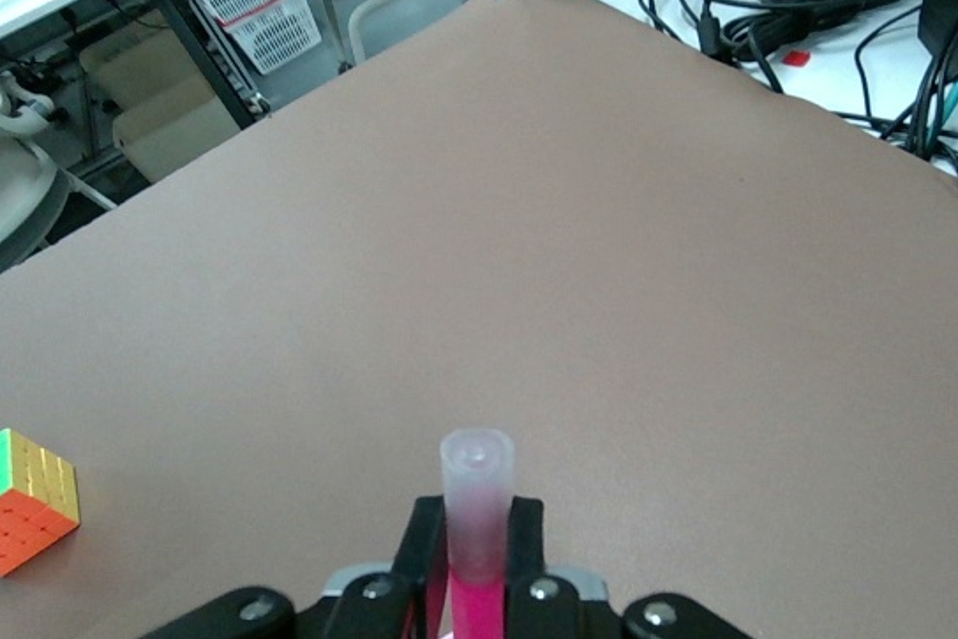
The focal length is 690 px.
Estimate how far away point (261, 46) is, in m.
2.829
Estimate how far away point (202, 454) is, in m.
0.482
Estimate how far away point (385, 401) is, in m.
0.466
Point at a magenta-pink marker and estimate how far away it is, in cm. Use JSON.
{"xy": [479, 486], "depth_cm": 14.5}
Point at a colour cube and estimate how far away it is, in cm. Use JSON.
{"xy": [11, 502], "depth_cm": 43.5}
